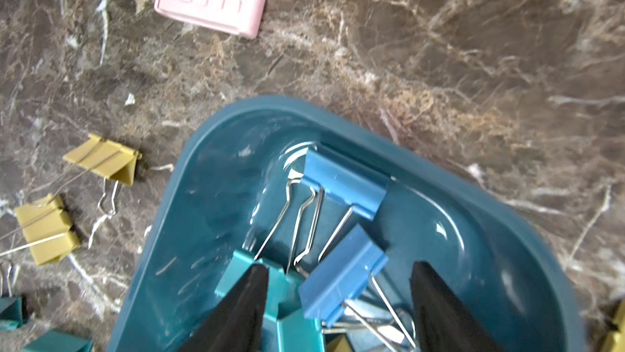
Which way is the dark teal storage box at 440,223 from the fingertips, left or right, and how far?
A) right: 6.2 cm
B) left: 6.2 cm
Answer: A) right: 6.2 cm
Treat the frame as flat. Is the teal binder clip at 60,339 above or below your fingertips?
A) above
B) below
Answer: B) below
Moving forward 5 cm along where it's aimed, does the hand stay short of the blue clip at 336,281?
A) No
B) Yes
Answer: A) No
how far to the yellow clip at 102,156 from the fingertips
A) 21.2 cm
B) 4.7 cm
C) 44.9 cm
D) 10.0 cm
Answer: A) 21.2 cm
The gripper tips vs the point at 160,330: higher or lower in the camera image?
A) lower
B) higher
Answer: B) higher
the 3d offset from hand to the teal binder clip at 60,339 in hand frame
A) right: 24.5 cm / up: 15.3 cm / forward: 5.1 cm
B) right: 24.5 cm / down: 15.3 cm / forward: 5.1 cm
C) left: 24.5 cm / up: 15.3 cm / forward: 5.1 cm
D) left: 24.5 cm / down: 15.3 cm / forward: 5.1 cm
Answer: D) left: 24.5 cm / down: 15.3 cm / forward: 5.1 cm
